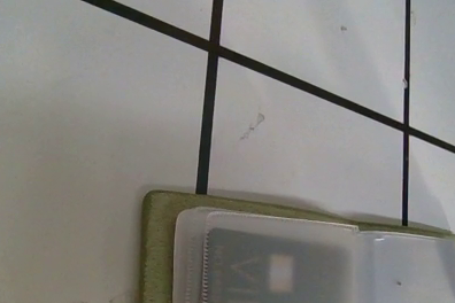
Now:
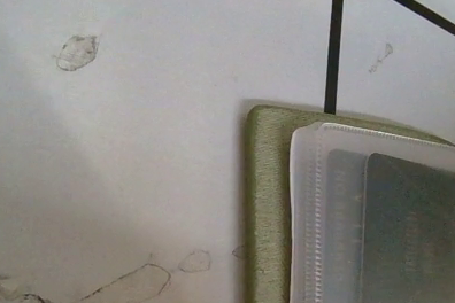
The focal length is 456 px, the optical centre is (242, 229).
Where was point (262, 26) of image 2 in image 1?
[138, 110]
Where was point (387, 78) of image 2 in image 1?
[259, 143]
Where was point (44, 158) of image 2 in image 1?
out of view
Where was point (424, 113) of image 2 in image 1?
[296, 170]
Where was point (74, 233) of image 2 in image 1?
out of view
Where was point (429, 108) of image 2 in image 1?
[300, 165]
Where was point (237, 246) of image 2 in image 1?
[113, 296]
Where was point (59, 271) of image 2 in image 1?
out of view
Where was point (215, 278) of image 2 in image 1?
out of view
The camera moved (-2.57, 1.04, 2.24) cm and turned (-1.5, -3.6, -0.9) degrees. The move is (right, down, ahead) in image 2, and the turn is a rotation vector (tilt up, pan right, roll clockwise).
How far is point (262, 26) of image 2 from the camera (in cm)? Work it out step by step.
In image 1: (138, 110)
Lens distortion: small
With the camera's turn undone = (138, 110) rotated by (1.5, 3.6, 0.9) degrees = (169, 97)
Disparity in x = 169 - 262 = -93 px
Pixels from centre = 169 - 242 = -73 px
Depth = (focal length · move right - pixels from centre · move ahead) / disparity = (456 · (-2.57) - (-73) · 2.24) / (-93) = (-1171.92 - (-163.52)) / (-93) = -1008.4 / (-93) = 10.8 cm
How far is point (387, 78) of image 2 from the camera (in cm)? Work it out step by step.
In image 1: (259, 143)
Lens distortion: small
With the camera's turn undone = (259, 143) rotated by (1.5, 3.6, 0.9) degrees = (289, 131)
Disparity in x = 289 - 387 = -98 px
Pixels from centre = 289 - 242 = 47 px
Depth = (focal length · move right - pixels from centre · move ahead) / disparity = (456 · (-2.57) - 47 · 2.24) / (-98) = (-1171.92 - 105.28) / (-98) = -1277.2 / (-98) = 13.0 cm
